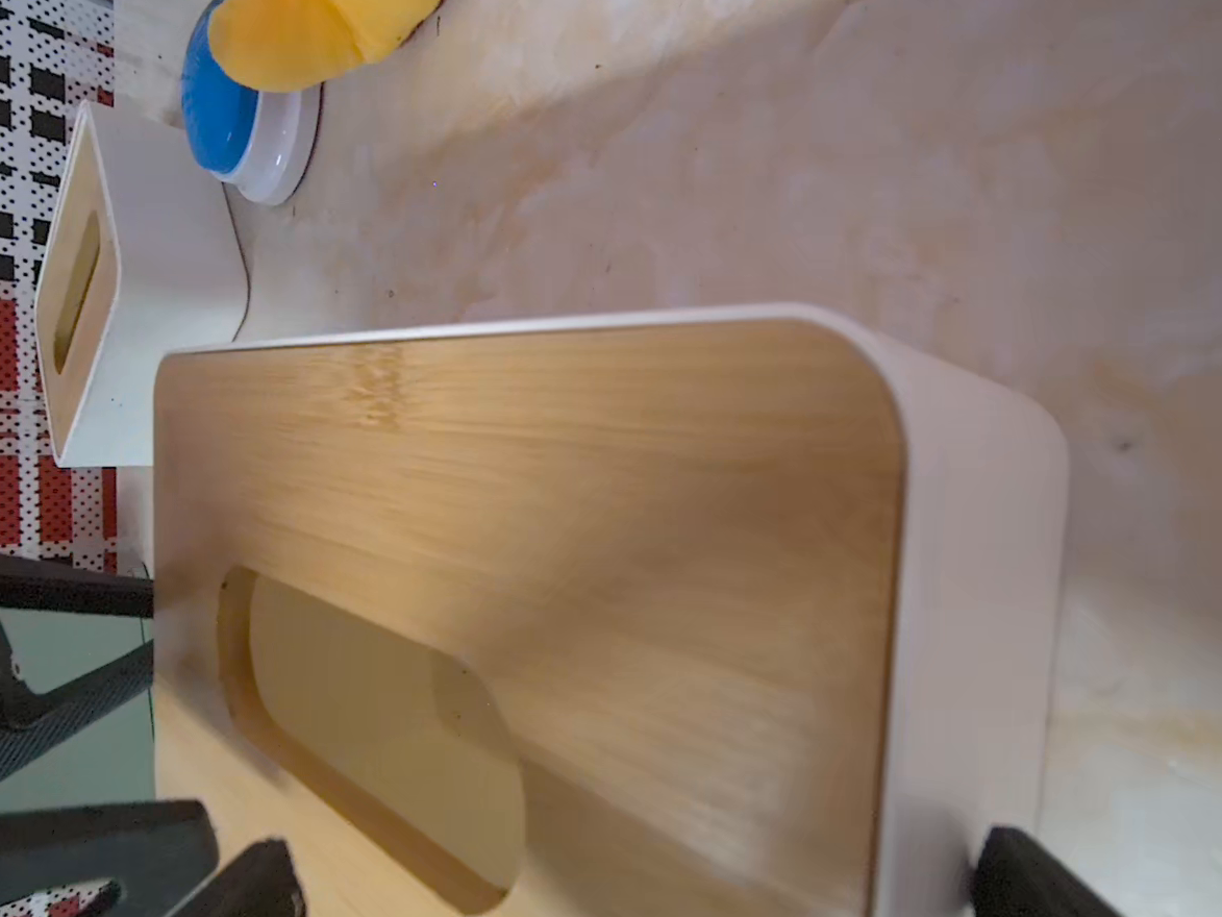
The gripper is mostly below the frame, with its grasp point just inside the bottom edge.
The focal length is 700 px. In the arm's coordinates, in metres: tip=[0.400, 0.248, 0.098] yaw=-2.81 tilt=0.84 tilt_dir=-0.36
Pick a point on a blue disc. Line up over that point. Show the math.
Blue disc: pixel (217, 110)
Going straight down, the gripper lands at: (871, 737)
Error right in the picture ~ -0.292 m
Error up in the picture ~ 0.221 m
Picture right, in the arm's axes = (cos(yaw), sin(yaw)) = (cos(-2.81), sin(-2.81)) = (-0.946, -0.326)
Picture up, in the arm's axes = (-sin(yaw), cos(yaw)) = (0.326, -0.946)
Move = error right * picture right + error up * picture up = -0.292 * (-0.946, -0.326) + 0.221 * (0.326, -0.946) = (0.348, -0.114) m
New position = tip + move = (0.400, 0.248) + (0.348, -0.114) = (0.748, 0.134) m
Length of the move = sqrt(0.348**2 + (-0.114)**2) = 0.366 m
Lined up already (within 0.02 m)? 0.366 >= 0.02, so no
